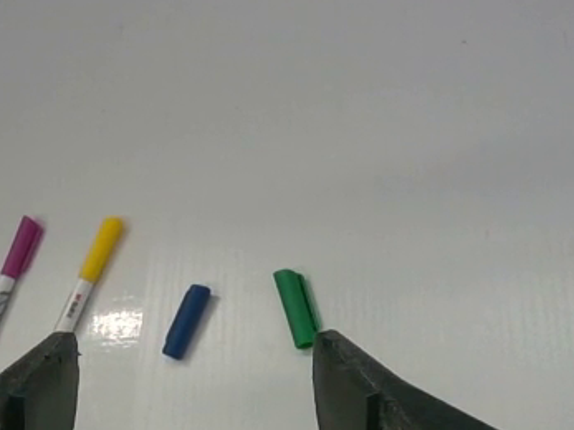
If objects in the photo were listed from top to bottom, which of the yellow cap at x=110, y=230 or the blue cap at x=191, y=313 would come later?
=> the blue cap
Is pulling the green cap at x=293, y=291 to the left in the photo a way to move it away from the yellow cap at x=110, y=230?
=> no
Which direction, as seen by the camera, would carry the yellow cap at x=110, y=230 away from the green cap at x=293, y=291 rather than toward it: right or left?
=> left
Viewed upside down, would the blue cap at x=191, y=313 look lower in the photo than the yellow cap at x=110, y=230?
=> no
